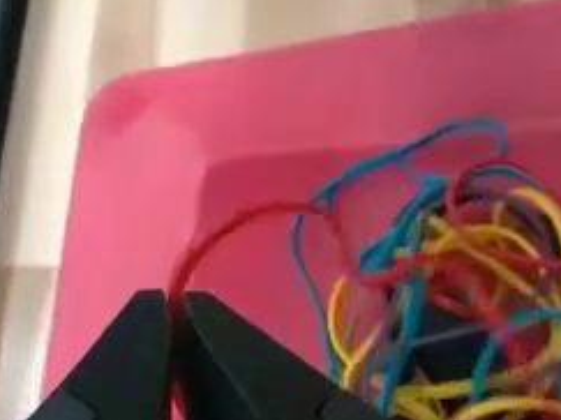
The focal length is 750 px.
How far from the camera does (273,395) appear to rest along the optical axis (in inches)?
2.96

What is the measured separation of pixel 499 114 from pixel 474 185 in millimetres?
35

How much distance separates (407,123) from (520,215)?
0.059 m

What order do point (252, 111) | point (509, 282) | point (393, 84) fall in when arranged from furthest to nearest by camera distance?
point (252, 111), point (393, 84), point (509, 282)

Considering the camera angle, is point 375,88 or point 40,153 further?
point 40,153

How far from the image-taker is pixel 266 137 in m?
0.298

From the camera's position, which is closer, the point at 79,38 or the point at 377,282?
the point at 377,282

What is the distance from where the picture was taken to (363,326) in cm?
24.8

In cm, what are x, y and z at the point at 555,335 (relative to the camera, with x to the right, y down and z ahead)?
(6.8, 3.2, 21.2)

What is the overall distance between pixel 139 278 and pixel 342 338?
8.1cm

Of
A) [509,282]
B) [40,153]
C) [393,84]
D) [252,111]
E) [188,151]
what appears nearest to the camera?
[509,282]

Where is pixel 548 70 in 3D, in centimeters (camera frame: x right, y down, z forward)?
(7.4, -4.0, 23.4)

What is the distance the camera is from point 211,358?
85 millimetres

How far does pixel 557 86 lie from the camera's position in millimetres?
242

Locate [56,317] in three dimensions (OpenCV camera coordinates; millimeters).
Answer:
(-76, 37, 246)

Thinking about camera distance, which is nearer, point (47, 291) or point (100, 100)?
point (100, 100)

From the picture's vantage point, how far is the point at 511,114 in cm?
26.0

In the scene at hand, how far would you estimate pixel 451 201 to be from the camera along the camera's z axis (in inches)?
9.45

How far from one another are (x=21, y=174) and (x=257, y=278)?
0.147m

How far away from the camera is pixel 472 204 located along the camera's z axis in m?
0.240

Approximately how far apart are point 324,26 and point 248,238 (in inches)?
3.62

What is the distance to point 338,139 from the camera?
0.949ft

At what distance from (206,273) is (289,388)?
0.229 metres
